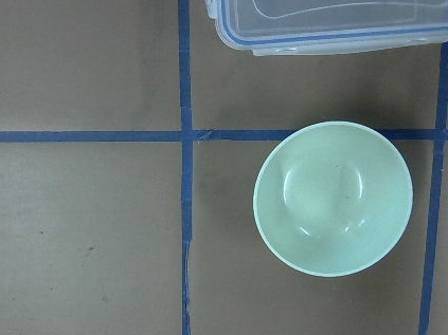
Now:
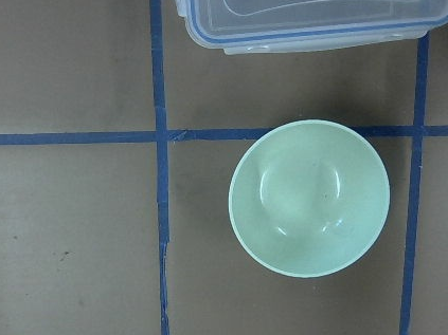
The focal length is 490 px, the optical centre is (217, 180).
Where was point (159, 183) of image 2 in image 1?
[183, 182]
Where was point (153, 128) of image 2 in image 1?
[178, 128]
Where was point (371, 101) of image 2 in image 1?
[394, 105]
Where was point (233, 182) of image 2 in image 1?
[258, 182]
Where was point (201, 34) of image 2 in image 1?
[231, 35]
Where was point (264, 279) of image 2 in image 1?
[284, 279]
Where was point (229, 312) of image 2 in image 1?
[249, 310]
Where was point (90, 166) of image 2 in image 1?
[116, 164]
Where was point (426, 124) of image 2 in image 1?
out of view
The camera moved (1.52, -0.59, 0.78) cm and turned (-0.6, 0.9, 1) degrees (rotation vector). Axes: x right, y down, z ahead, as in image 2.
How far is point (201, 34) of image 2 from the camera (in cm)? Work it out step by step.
Same point in image 1: (231, 35)
Lens distortion: small
Without the rotation = (231, 35) rotated by (0.6, -0.9, -1) degrees = (221, 29)
Disparity in x = 221 - 201 = 20 px
Pixels from centre = 221 - 217 = 4 px
Depth = (focal length * move right - pixels from centre * move ahead) / disparity = (490 * 1.52 - 4 * 0.78) / 20 = (744.8 - 3.12) / 20 = 741.68 / 20 = 37.1 cm
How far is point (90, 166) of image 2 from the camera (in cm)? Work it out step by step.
Same point in image 1: (116, 164)
Lens distortion: small
Without the rotation = (116, 164) rotated by (0.6, -0.9, -1) degrees = (108, 161)
Disparity in x = 108 - 90 = 18 px
Pixels from centre = 108 - 217 = -109 px
Depth = (focal length * move right - pixels from centre * move ahead) / disparity = (490 * 1.52 - (-109) * 0.78) / 18 = (744.8 - (-85.02)) / 18 = 829.82 / 18 = 46.1 cm
